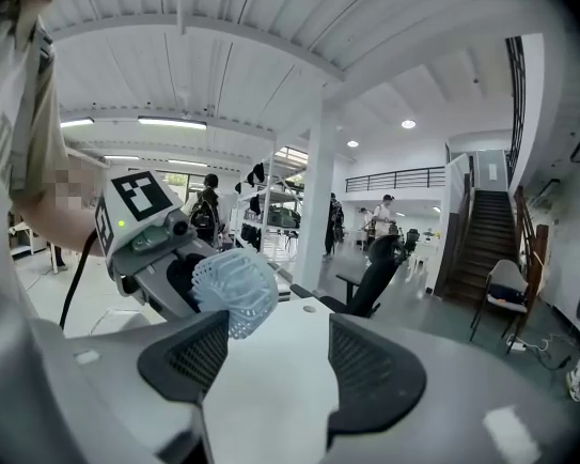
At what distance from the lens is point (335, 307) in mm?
1224

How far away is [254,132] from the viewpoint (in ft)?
9.14

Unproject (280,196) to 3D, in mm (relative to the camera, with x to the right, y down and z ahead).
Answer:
(-121, -463, 2035)

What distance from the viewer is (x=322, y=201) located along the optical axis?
1.78 metres

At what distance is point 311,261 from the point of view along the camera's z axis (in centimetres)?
181.9

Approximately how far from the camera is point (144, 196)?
12.0cm

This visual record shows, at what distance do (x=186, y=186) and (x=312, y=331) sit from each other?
571.2 centimetres

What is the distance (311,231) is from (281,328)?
133.5 centimetres

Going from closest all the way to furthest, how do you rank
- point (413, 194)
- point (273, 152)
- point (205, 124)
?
point (273, 152)
point (205, 124)
point (413, 194)

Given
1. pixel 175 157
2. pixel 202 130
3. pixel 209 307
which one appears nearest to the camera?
pixel 209 307

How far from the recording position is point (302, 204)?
187.5cm

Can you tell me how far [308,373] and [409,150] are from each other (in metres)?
7.70

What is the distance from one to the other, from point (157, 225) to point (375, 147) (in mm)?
8483

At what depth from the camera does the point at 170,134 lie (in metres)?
2.89

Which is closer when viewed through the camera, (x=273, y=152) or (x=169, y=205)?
(x=169, y=205)

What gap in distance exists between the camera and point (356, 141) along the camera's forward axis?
607.4cm

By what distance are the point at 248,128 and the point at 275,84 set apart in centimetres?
122.3

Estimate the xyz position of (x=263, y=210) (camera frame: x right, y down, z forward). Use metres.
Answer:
(-0.327, -0.271, 1.940)

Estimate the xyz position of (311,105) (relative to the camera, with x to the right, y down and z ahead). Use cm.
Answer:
(30.6, -169.5, 183.0)

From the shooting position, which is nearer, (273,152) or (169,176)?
(273,152)

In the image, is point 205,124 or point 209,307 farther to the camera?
point 205,124

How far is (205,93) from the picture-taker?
1751mm

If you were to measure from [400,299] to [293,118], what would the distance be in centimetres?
321.5
